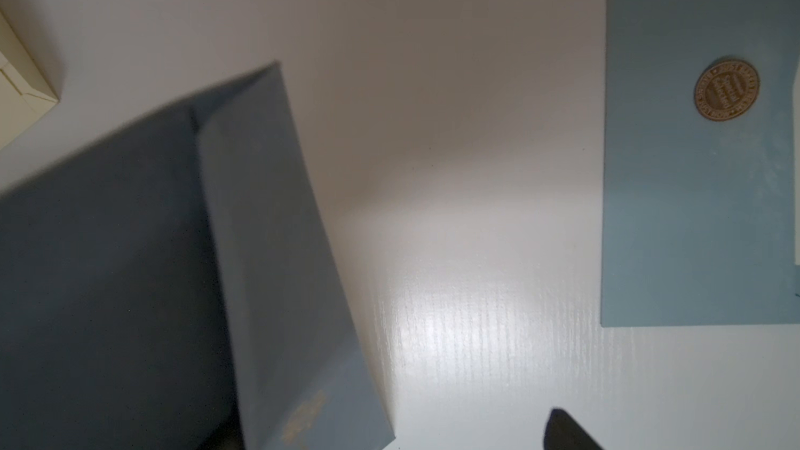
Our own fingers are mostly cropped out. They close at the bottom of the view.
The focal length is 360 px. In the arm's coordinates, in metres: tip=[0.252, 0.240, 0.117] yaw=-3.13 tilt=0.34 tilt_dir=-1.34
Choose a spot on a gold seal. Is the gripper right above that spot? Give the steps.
Gold seal: pixel (729, 84)
Going straight down, the gripper lands at: (412, 297)
Gap right in the image ≈ 0.154 m
Gap up in the image ≈ 0.107 m
Image right, in the arm's axes = (cos(yaw), sin(yaw)) = (cos(-3.13), sin(-3.13)) = (-1.000, -0.012)
Image up, in the arm's axes = (-sin(yaw), cos(yaw)) = (0.012, -1.000)
Move = gap right × image right + gap up × image up = 0.154 × (-1.000, -0.012) + 0.107 × (0.012, -1.000) = (-0.153, -0.109) m
Target = tip + move = (0.252, 0.240) + (-0.153, -0.109) = (0.099, 0.131) m
Distance to move = √((-0.153)² + (-0.109)²) = 0.188 m
Lined up (within 0.02 m)? 0.188 ≥ 0.02, so no
